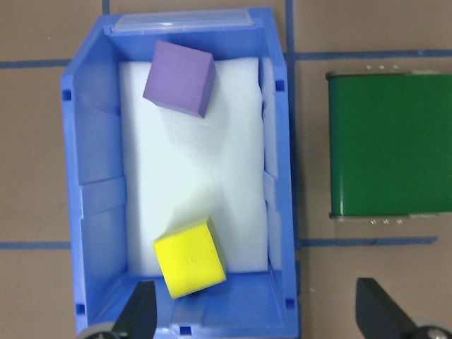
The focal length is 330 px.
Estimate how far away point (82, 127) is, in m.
0.312
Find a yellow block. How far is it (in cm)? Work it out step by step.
Pixel: (186, 251)
Edge pixels: (161, 267), (216, 249)
Size in pixels = sqrt((216 - 161)^2 + (267 - 249)^2) = 58 px
Real size: about 6.2 cm
Distance = focal length * real size / size in pixels = 330 * 6.2 / 58 = 35.3 cm
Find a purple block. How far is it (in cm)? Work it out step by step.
Pixel: (179, 84)
Edge pixels: (173, 109), (188, 48)
Size in pixels = sqrt((188 - 173)^2 + (109 - 48)^2) = 63 px
Real size: about 6.6 cm
Distance = focal length * real size / size in pixels = 330 * 6.6 / 63 = 34.6 cm
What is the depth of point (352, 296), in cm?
43.6
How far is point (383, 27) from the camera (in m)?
0.420
